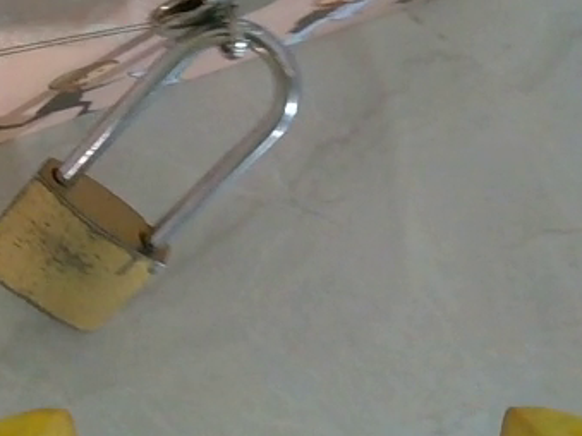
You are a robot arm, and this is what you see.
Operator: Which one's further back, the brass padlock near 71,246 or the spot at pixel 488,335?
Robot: The spot at pixel 488,335.
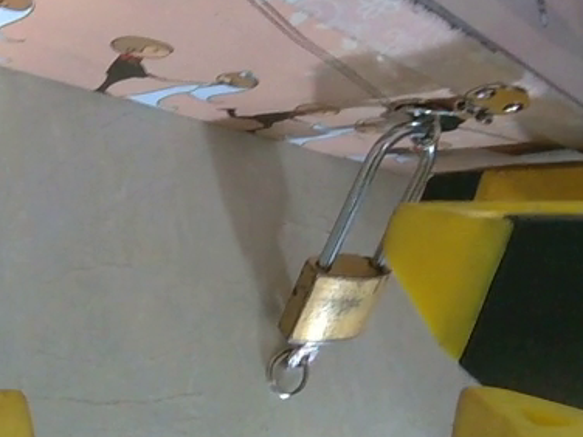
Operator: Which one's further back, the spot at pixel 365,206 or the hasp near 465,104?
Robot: The spot at pixel 365,206.
